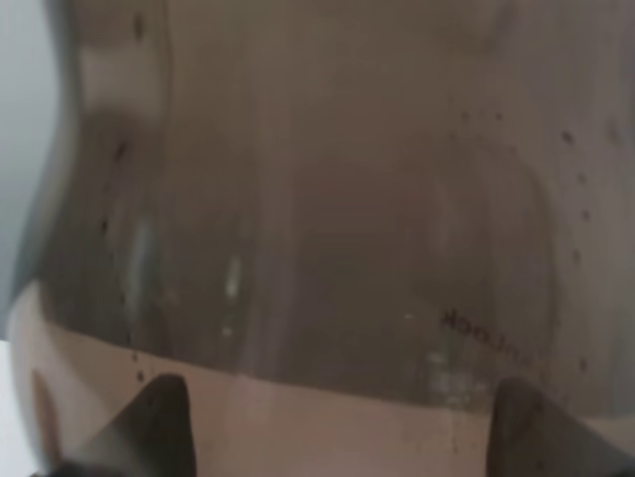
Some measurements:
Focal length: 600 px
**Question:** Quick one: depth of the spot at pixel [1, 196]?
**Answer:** 17.4 inches

